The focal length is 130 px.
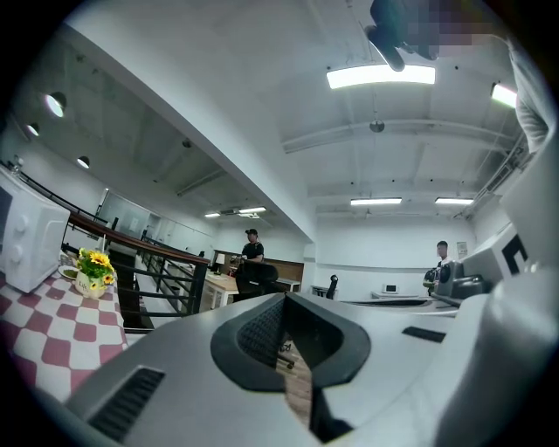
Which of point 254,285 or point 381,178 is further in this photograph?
point 381,178

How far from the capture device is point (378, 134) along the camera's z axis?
1541 millimetres

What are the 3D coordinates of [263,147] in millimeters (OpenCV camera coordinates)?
(-271, -1229, 1846)

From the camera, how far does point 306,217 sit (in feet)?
10.914

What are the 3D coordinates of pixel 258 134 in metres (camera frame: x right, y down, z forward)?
(-0.339, -1.367, 1.718)

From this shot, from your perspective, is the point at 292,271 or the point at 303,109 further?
the point at 292,271

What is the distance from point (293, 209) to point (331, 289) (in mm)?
1996

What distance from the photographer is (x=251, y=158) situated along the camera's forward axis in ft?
5.460

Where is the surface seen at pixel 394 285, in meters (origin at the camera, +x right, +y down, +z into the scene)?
(2.858, 1.497, 2.564)

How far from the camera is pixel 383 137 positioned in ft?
5.076

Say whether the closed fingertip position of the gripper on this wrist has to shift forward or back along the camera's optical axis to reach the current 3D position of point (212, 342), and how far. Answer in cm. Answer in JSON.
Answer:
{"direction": "back", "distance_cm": 6.8}

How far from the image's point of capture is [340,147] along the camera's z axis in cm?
203.1

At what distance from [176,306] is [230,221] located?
448.2cm

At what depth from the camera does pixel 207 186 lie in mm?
3903

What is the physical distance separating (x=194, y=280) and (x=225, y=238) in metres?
4.523

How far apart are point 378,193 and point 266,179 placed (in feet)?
8.582

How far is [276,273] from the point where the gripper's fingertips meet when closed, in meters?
0.864

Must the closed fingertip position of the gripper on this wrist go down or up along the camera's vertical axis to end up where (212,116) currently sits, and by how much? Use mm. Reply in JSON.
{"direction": "up", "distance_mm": 1259}

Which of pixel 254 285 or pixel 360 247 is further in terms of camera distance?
pixel 360 247

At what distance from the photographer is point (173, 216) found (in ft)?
14.244

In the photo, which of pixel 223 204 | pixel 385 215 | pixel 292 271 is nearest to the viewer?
pixel 385 215

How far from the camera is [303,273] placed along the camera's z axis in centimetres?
376.1

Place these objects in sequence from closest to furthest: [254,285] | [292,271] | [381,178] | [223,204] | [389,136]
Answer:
[254,285]
[389,136]
[381,178]
[292,271]
[223,204]

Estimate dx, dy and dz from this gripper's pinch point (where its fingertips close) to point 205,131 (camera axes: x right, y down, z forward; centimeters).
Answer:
(-78.0, -103.5, 96.6)

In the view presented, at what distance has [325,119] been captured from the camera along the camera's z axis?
1699mm

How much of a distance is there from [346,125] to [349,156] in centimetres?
62.6

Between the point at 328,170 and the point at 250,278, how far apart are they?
263.1 cm
